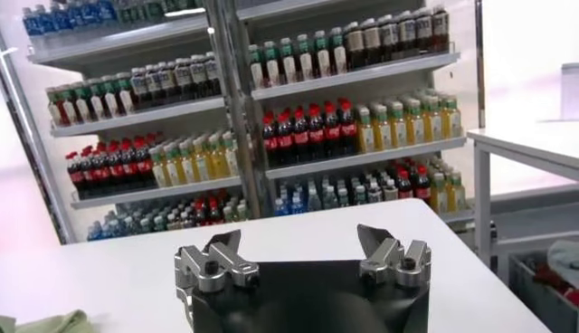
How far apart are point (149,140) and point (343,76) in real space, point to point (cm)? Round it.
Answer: Roughly 99 cm.
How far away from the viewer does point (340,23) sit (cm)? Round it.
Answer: Roughly 149 cm.
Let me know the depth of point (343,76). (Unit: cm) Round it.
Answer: Roughly 125 cm.
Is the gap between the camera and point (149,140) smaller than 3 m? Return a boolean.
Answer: True
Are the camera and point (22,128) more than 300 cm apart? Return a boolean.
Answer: False
